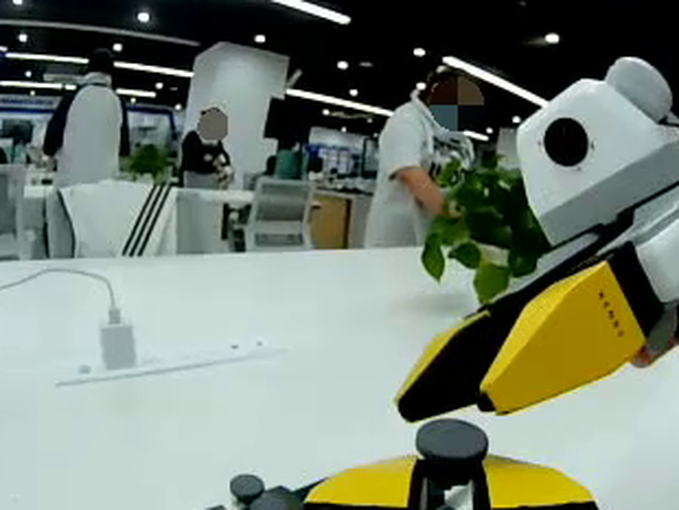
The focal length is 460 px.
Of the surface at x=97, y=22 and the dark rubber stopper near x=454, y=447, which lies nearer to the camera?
dark rubber stopper near x=454, y=447
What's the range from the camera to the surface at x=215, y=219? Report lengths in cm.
337.2
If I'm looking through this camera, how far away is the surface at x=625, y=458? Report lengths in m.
0.331
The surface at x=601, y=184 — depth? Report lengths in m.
0.176
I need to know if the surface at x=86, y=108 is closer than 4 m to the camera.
yes
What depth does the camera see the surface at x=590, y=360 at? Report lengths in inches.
3.9
